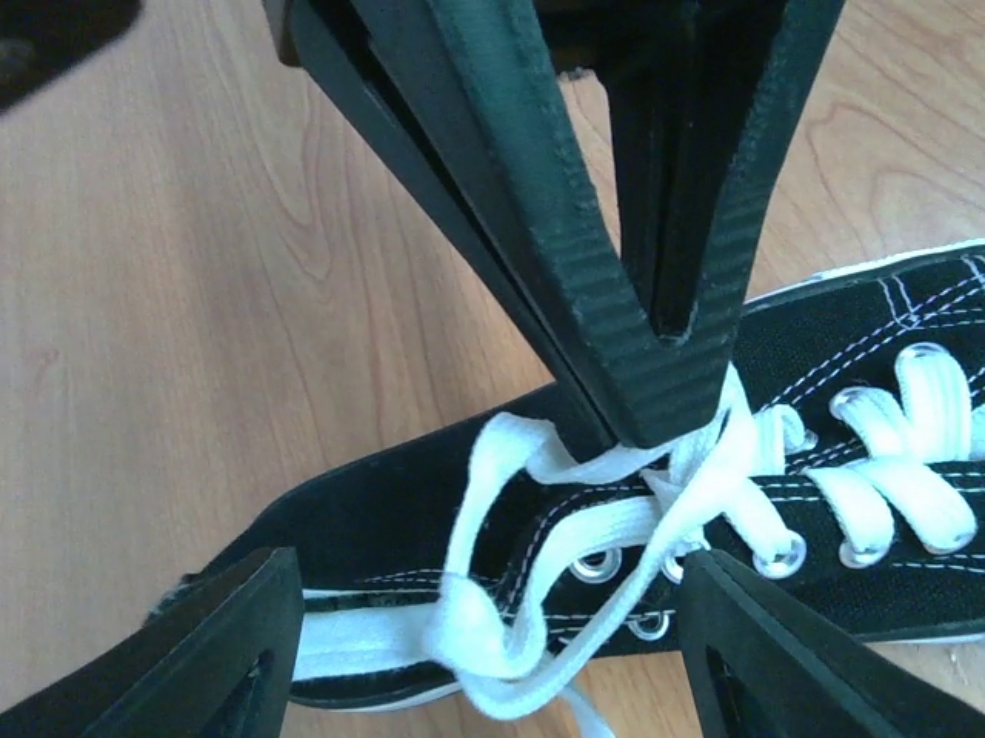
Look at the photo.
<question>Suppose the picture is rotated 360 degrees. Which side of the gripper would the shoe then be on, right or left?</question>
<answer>Right</answer>
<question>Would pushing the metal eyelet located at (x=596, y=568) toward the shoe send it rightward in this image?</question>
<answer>Yes</answer>
